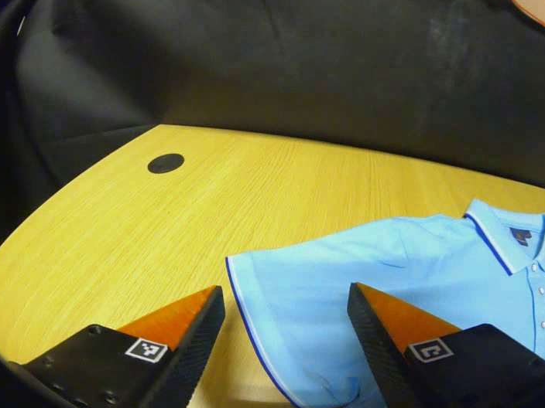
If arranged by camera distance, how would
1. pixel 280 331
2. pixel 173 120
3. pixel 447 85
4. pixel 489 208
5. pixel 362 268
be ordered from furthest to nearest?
pixel 173 120, pixel 447 85, pixel 489 208, pixel 362 268, pixel 280 331

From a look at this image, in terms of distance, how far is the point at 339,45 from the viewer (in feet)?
0.77

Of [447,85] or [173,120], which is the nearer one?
[447,85]

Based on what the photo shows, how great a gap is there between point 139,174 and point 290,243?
221 millimetres

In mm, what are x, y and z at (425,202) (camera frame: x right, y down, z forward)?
(167, 0, 235)

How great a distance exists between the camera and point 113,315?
0.446 feet

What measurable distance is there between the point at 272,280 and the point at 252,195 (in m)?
0.11

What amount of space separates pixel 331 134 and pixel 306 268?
0.24 m

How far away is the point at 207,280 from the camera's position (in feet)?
0.56

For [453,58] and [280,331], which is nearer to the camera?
[280,331]

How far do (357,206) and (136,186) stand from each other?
0.817 ft

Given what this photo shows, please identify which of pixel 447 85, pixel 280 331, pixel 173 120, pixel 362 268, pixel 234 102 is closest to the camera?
pixel 280 331

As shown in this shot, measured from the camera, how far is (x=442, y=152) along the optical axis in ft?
0.95

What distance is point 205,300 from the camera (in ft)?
0.42

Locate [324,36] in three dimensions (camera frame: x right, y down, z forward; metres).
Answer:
(0.060, -0.230, 0.230)

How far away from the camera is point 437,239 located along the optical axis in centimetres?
18.2

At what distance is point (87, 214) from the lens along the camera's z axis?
0.725 ft

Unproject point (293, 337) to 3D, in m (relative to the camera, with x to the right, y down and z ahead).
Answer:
(0.012, 0.095, 0.134)

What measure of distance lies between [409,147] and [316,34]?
0.717 feet

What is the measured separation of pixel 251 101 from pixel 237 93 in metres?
0.03

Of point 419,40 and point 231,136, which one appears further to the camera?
point 231,136

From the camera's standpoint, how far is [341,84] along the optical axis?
10.79 inches

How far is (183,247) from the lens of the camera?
19.3 cm
